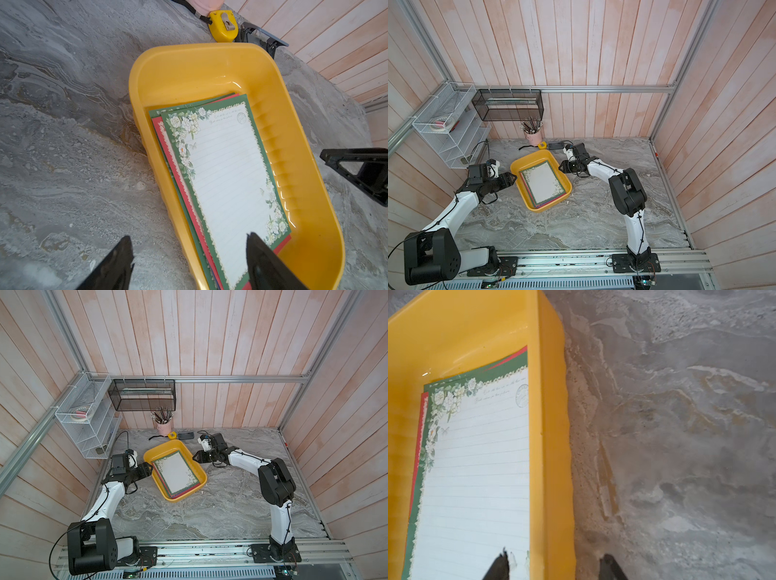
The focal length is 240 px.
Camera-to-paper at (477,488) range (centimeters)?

22.4 cm

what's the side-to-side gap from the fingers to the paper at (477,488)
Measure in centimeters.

left 7.3 cm

